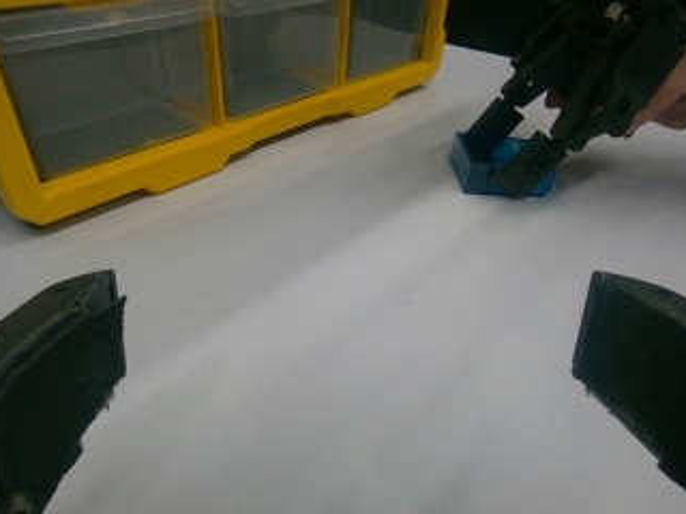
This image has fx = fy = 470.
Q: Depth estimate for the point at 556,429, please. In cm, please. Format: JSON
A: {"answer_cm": 17.3}
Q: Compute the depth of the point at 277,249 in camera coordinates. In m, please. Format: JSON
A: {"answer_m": 0.245}
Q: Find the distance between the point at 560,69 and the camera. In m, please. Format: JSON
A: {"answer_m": 0.306}
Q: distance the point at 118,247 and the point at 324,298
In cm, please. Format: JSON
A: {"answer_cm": 11.4}
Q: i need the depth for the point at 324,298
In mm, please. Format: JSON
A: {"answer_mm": 218}
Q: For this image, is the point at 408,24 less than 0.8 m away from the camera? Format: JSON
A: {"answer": true}
